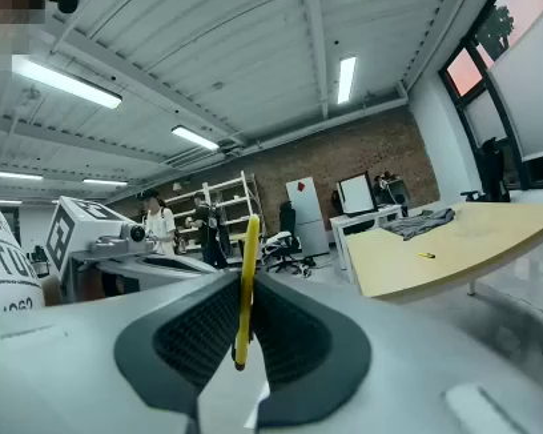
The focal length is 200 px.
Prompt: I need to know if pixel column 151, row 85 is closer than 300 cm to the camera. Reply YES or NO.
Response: YES

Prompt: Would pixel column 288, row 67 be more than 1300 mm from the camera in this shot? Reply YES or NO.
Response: YES

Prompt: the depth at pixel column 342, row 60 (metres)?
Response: 1.860 m

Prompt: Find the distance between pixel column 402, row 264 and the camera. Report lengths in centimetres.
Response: 79.0 cm

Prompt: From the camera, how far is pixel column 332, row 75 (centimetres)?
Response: 264.9 cm

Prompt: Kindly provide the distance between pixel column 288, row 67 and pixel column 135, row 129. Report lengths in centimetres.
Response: 272.6 cm

